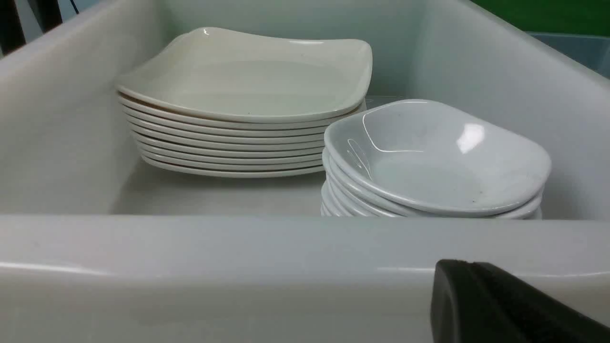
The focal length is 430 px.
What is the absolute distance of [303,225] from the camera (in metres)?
0.147

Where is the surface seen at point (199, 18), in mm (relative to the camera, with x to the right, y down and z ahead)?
(-142, -210, 571)

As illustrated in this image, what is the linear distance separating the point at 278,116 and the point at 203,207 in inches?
4.46

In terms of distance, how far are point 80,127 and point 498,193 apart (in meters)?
0.314

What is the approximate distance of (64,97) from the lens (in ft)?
1.076

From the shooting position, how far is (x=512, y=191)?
0.253 m

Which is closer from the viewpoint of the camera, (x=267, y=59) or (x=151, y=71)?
(x=151, y=71)

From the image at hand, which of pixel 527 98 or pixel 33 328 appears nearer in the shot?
pixel 33 328

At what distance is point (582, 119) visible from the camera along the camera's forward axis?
293mm

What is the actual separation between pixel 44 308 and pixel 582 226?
0.181 m

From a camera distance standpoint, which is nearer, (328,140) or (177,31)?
(328,140)

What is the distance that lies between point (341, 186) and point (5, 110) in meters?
0.210

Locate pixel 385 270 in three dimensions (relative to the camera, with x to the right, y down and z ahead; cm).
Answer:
(2.4, 2.9, 13.3)

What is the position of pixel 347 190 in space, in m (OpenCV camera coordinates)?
(0.024, 0.008, 0.254)

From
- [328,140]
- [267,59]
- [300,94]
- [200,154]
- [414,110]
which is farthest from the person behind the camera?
[267,59]

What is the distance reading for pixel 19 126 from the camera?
27.6cm

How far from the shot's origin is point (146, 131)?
1.278 ft

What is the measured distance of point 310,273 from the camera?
0.433ft

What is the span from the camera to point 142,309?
0.134 m

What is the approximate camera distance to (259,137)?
0.381m

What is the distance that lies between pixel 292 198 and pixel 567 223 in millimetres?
289

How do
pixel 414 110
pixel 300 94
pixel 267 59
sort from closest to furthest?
1. pixel 414 110
2. pixel 300 94
3. pixel 267 59

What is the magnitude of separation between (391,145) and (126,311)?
22.2 centimetres
